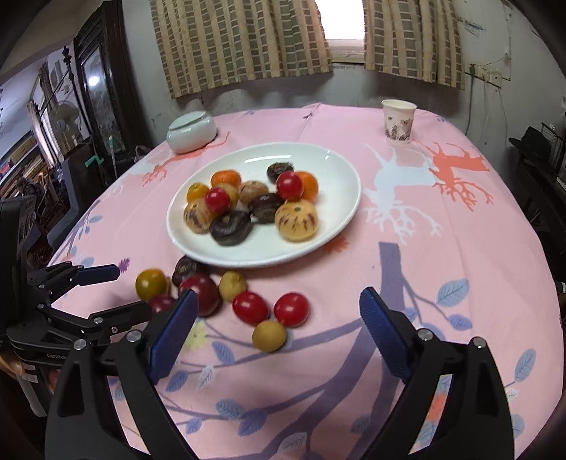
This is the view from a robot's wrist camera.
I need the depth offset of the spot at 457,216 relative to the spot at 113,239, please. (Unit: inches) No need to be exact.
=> Around -4 inches
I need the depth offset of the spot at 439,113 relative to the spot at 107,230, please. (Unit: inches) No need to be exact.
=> Around 17 inches
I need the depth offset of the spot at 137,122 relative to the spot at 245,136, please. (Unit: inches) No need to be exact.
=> Around 26 inches
